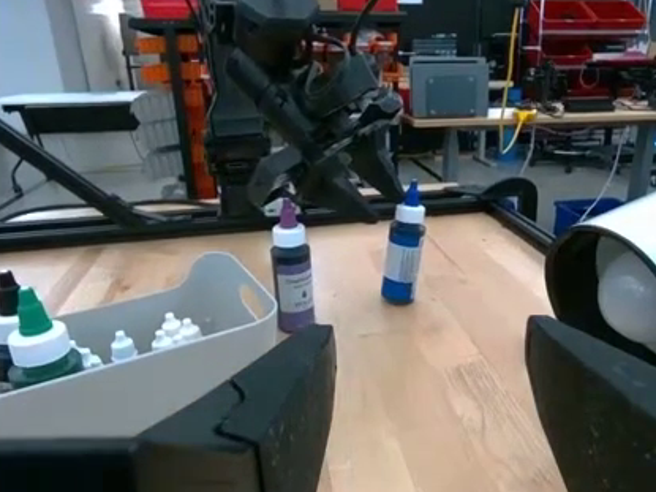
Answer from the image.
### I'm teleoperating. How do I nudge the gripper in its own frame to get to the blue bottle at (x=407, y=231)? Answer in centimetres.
1.0 centimetres right; 10.3 centimetres down; 36.6 centimetres forward

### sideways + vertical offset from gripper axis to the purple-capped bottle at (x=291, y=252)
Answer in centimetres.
9.1 centimetres left; 10.3 centimetres down

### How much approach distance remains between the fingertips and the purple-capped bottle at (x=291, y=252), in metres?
0.313 metres

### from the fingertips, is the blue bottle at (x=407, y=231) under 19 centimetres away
no

